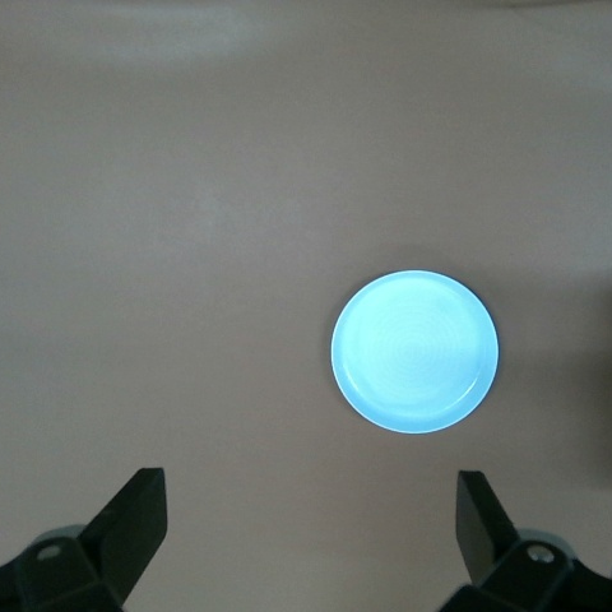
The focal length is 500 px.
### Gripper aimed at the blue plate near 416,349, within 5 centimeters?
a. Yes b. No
b. No

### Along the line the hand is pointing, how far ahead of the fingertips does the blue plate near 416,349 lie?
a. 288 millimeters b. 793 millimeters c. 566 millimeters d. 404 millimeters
d. 404 millimeters

